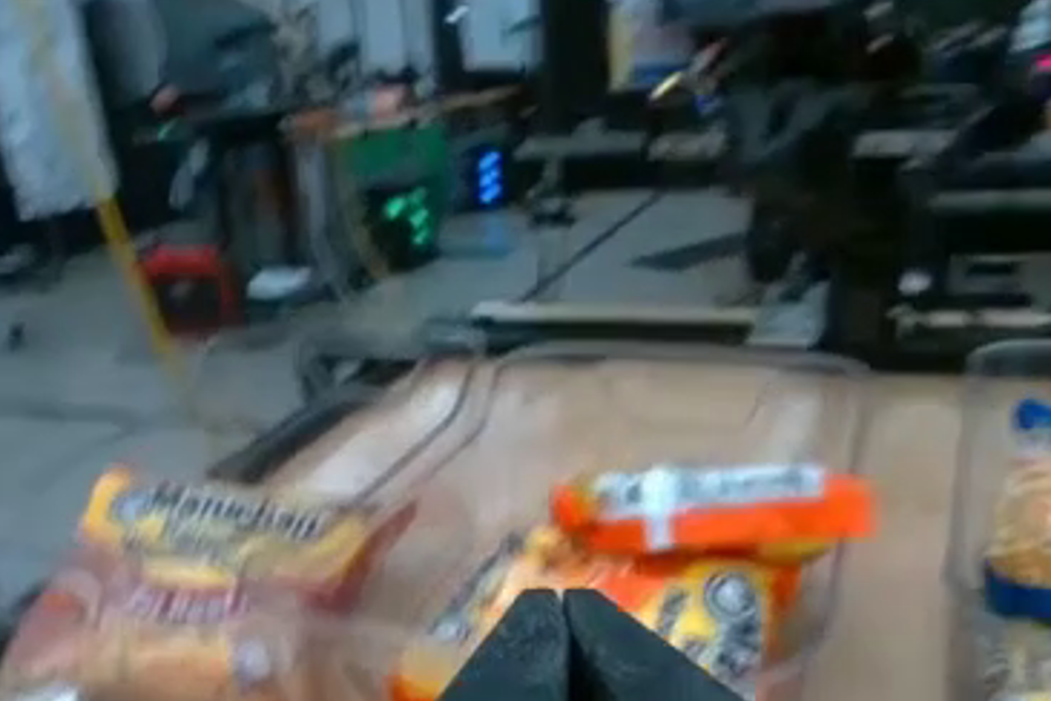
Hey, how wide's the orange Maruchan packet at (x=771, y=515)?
0.030 m

